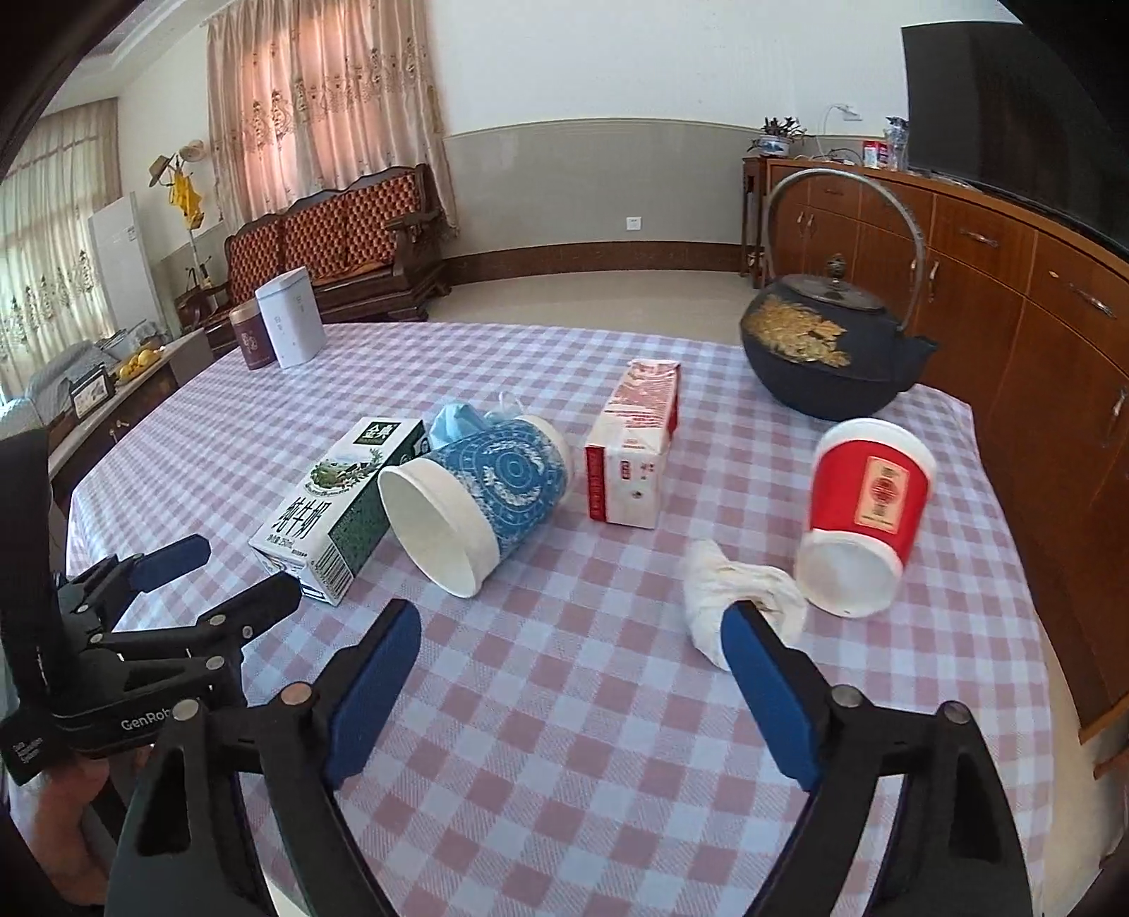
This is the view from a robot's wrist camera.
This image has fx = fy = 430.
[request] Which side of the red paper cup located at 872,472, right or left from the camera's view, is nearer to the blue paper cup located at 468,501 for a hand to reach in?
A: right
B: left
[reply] B: left
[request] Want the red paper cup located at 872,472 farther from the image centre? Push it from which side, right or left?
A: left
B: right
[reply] A: left
